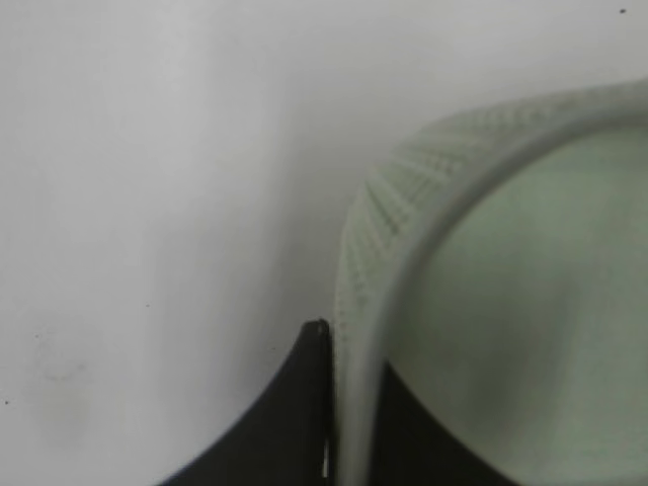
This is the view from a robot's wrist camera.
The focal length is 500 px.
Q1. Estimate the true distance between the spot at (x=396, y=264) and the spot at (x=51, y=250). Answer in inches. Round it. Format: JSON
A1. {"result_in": 6}

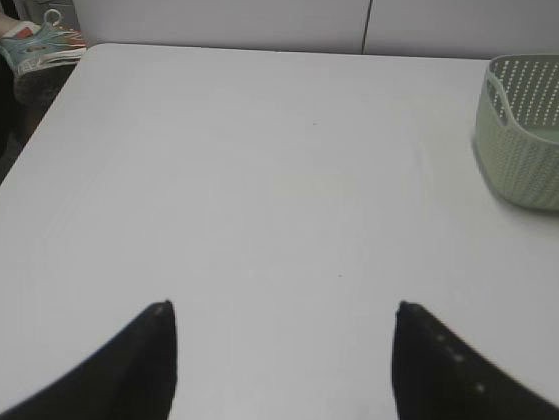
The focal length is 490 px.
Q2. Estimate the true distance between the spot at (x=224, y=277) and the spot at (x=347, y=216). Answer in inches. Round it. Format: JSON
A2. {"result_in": 5}

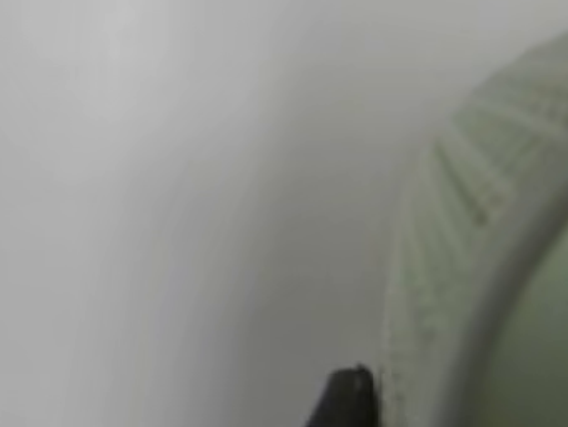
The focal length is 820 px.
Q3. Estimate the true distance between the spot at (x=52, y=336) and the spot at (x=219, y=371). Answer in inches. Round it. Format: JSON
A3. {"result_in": 2}

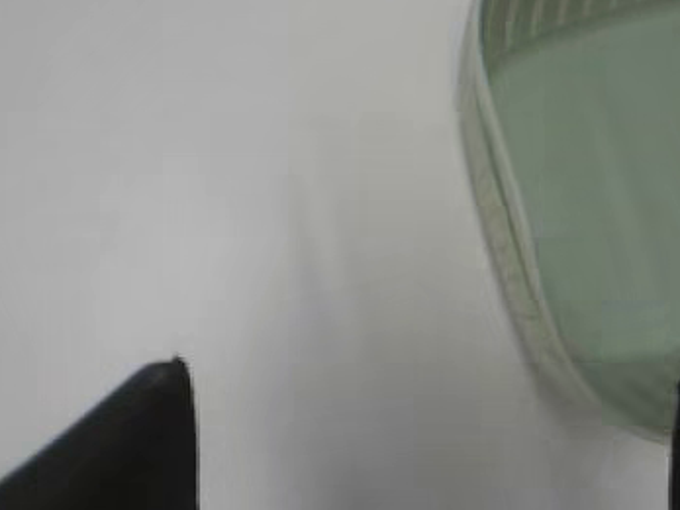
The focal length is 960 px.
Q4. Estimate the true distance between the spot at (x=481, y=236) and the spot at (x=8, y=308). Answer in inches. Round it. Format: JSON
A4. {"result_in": 7}

